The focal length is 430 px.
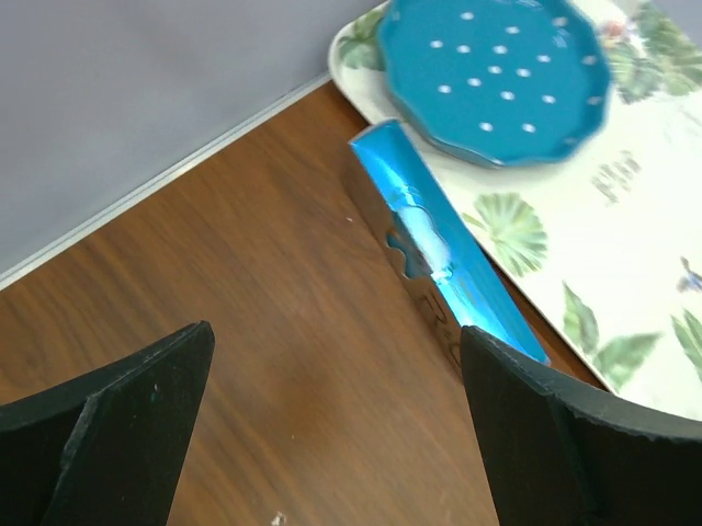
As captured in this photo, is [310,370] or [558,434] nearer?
[558,434]

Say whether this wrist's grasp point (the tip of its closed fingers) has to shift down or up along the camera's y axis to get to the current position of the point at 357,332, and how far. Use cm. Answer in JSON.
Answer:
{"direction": "down", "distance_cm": 2.1}

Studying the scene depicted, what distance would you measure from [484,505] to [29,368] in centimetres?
30.2

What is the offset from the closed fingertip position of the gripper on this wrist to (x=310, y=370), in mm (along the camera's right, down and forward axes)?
(-23, 45, 138)

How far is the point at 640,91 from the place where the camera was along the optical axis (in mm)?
387

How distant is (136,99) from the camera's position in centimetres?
27.0

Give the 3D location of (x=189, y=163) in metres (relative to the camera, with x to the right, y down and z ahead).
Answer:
(-0.122, -0.075, 0.309)

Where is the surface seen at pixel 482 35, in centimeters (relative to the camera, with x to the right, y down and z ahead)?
(10.6, -19.7, 36.1)

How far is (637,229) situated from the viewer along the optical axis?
1.142 feet

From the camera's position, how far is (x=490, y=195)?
0.333m

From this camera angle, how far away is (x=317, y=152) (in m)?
0.326

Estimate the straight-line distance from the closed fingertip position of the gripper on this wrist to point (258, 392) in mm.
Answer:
152

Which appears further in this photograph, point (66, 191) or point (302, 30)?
point (302, 30)

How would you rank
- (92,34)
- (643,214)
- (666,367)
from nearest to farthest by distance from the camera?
(92,34), (666,367), (643,214)

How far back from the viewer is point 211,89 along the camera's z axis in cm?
30.8

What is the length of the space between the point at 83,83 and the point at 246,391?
204mm

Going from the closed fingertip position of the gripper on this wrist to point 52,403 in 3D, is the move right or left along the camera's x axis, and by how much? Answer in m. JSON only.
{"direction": "left", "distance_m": 0.049}

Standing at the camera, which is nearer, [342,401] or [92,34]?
[92,34]

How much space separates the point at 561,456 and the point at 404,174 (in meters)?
0.221

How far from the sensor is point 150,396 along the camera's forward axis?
0.336ft

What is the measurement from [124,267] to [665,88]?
485 mm

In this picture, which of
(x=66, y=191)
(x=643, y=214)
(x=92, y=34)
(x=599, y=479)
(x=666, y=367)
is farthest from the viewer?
(x=643, y=214)

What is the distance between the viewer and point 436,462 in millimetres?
284

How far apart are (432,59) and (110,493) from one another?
1.166 ft

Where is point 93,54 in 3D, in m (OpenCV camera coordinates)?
(-0.142, -0.114, 0.228)

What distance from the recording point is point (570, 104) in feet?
1.158

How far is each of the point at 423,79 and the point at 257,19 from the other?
5.22 inches
